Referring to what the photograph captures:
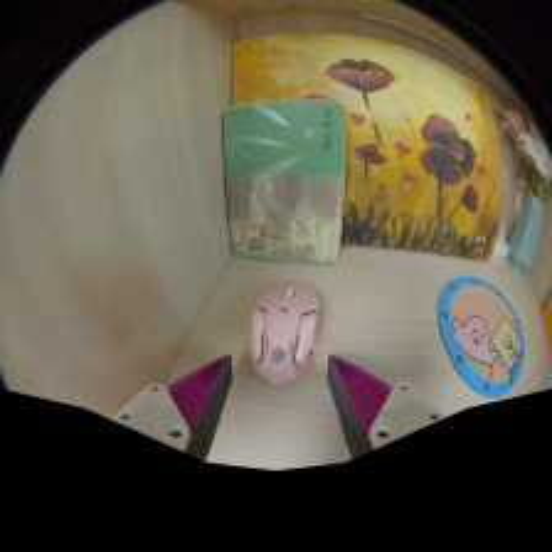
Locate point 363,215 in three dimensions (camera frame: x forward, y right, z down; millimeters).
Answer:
(304, 134, -92)

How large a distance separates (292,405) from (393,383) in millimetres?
100

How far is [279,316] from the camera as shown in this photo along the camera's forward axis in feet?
0.655

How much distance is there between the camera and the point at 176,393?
97 millimetres

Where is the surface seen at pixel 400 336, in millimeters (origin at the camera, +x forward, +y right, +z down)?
(206, 139, 69)

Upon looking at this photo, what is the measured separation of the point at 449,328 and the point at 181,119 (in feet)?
1.305

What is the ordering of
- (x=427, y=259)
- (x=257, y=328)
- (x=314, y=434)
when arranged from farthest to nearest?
1. (x=427, y=259)
2. (x=257, y=328)
3. (x=314, y=434)

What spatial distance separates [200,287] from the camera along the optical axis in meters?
0.266

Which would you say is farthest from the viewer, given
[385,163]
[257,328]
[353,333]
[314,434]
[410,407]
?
[385,163]

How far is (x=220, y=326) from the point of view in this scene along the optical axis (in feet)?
0.809

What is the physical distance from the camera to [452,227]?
263 millimetres

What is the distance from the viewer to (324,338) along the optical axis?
0.220 m

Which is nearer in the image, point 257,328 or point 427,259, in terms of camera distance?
point 257,328

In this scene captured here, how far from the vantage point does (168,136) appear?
0.163 metres

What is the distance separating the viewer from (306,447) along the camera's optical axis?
0.442 feet

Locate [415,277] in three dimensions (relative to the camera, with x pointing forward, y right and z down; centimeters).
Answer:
(27.2, 20.6, 0.3)

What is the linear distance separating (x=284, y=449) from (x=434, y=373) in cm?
16.8

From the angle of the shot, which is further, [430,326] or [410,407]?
[430,326]

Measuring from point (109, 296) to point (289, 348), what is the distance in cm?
15.7

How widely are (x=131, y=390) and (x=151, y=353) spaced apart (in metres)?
0.046

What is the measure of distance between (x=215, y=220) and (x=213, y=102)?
17.8 centimetres

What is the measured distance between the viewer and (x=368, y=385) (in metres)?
0.106

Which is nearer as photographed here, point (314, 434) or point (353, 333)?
point (314, 434)
